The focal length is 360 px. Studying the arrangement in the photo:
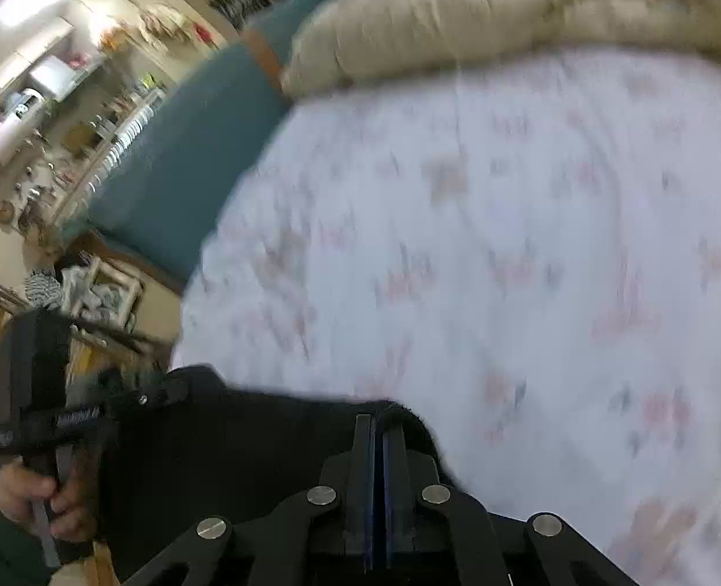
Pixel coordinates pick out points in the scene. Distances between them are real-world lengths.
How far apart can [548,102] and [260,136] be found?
0.455 m

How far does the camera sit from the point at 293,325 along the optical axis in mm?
326

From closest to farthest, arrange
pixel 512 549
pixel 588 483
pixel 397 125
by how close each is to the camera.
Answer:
pixel 512 549 < pixel 588 483 < pixel 397 125

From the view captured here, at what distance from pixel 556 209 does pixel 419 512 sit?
0.807 ft

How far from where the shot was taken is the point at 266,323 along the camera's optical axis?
349 millimetres

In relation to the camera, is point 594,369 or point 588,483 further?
point 594,369

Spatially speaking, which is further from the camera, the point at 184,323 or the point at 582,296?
the point at 184,323

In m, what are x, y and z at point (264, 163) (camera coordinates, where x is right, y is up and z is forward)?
(-0.149, 0.201, 0.508)

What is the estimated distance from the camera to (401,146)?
0.377 metres

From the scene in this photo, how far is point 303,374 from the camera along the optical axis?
29.0 centimetres

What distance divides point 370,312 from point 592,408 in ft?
0.590

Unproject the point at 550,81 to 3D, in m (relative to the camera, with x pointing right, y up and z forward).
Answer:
(0.213, 0.254, 0.316)

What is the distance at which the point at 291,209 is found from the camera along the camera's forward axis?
0.411 metres

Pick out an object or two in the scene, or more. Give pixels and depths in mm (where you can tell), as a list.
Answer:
- black fabric pants (232, 442)
- white floral-print bed sheet (539, 274): 223 mm

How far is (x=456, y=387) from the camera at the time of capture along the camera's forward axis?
8.59 inches

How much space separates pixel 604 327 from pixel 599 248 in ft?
0.195

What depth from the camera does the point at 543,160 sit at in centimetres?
26.7

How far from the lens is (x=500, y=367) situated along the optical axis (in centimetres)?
20.9
